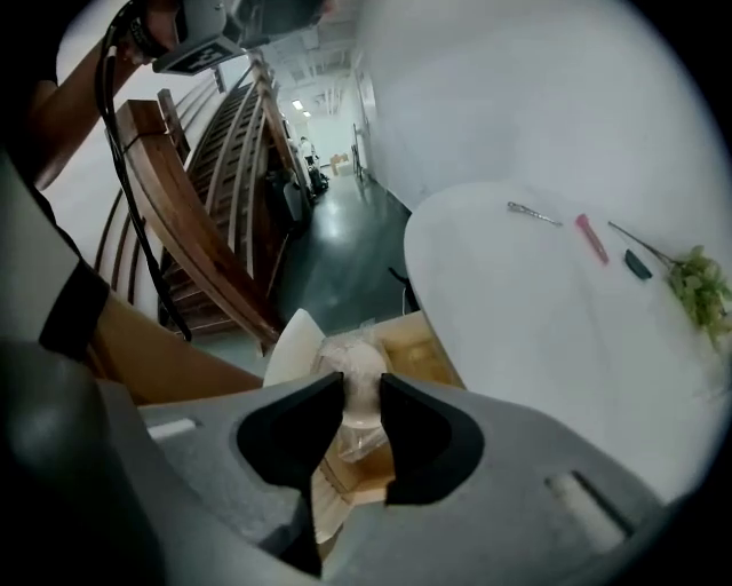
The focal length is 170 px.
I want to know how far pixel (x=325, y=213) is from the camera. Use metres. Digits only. 2.435
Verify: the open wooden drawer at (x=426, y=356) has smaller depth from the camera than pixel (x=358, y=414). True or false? false
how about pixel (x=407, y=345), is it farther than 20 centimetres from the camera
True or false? true
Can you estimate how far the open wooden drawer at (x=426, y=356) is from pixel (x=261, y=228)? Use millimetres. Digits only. 1552
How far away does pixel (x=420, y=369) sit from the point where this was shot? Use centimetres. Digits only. 33.3
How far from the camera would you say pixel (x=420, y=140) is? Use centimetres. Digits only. 107.9
